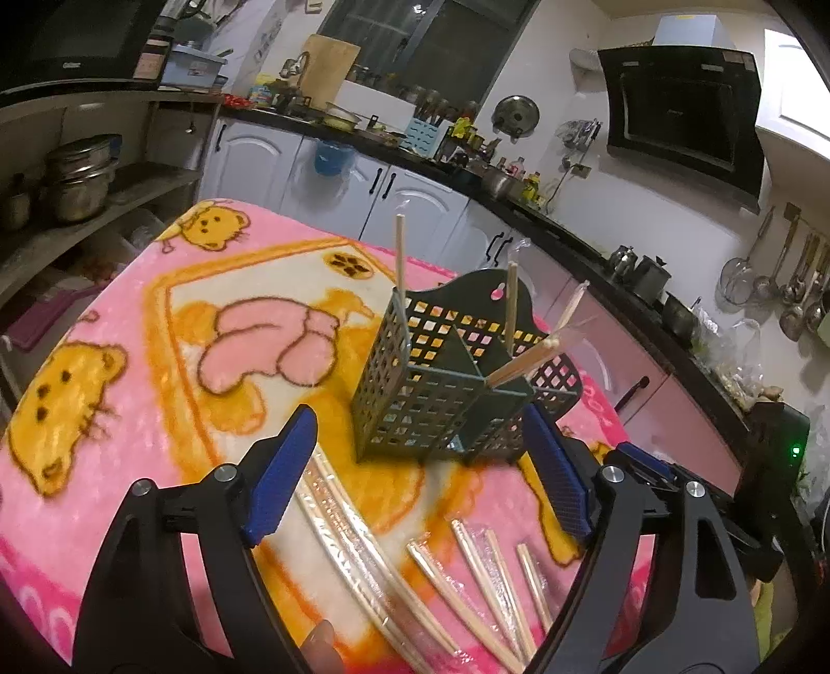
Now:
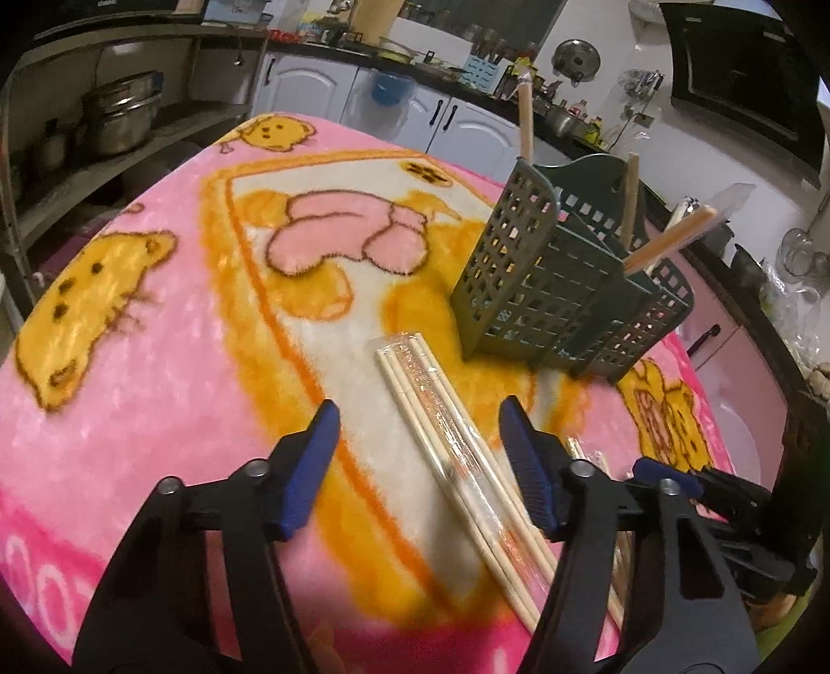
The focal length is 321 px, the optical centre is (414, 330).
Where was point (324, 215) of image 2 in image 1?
[246, 328]
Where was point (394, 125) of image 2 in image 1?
[335, 194]
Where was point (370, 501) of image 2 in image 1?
[279, 572]
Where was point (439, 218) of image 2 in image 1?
[352, 319]
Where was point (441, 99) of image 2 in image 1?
[380, 167]
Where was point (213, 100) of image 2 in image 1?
[168, 165]
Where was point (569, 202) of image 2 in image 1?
[450, 317]
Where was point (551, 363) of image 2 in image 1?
[440, 456]
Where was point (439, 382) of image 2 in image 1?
[332, 485]
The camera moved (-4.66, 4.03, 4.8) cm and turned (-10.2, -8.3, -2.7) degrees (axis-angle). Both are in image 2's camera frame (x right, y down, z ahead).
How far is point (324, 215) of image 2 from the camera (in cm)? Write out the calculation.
In image 1: (246, 328)
Lens distortion: too large to triangulate
Estimated depth: about 26.9 cm
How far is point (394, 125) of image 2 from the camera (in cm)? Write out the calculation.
In image 1: (335, 194)
Lens distortion: too large to triangulate
Estimated depth: about 115.9 cm
